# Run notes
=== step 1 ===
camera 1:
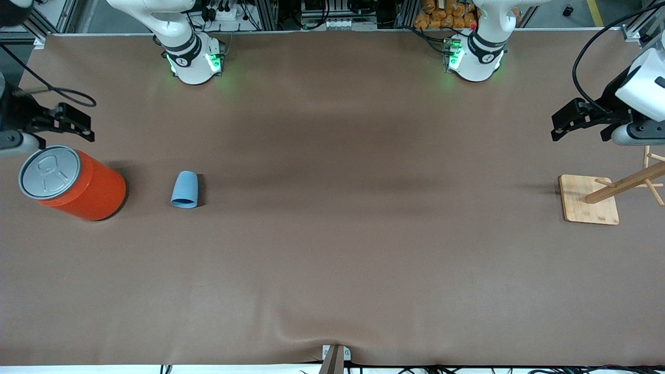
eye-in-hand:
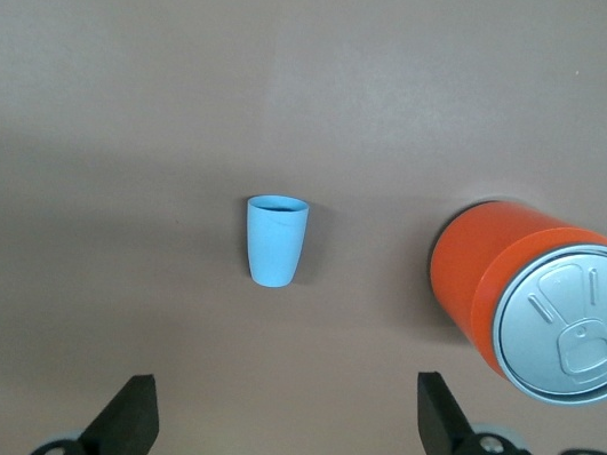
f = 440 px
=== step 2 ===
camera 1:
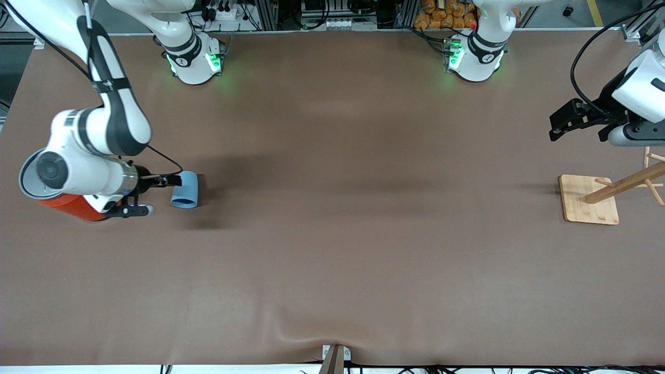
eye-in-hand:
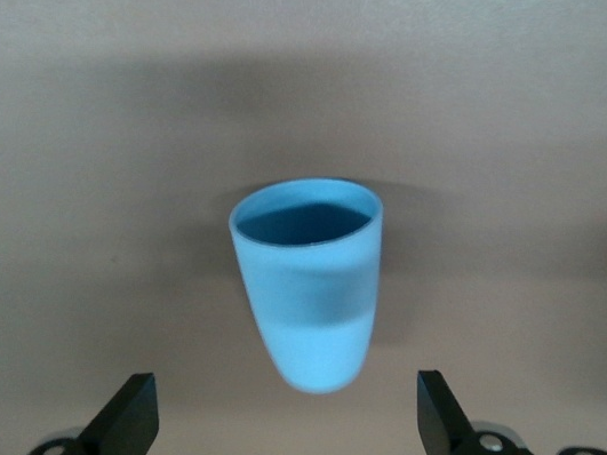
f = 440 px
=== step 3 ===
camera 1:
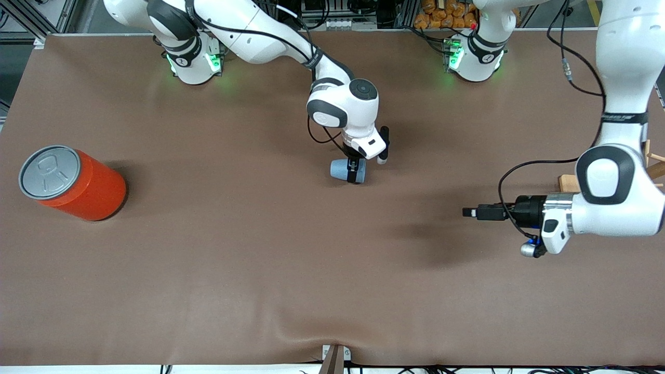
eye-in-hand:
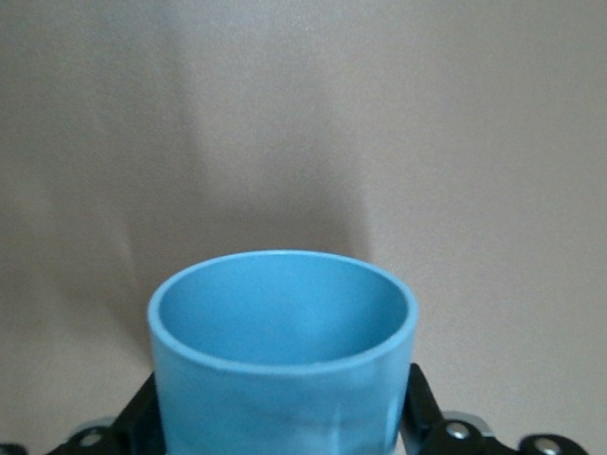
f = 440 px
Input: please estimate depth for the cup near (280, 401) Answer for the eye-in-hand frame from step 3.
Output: Roughly 10.0 centimeters.
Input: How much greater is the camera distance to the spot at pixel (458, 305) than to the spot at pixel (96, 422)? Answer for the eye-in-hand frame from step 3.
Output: Roughly 5.2 centimeters farther from the camera.
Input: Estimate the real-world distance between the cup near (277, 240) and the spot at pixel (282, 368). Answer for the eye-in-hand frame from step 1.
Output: It's about 22.1 centimeters.
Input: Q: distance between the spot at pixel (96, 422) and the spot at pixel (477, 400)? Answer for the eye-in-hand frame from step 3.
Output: My estimate is 15.7 centimeters.
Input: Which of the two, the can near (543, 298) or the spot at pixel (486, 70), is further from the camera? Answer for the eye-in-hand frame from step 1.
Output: My answer is the spot at pixel (486, 70).
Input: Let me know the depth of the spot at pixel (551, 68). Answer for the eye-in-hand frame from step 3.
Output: That's 18.2 centimeters.
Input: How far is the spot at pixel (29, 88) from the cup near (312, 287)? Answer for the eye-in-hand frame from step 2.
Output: I get 20.4 centimeters.
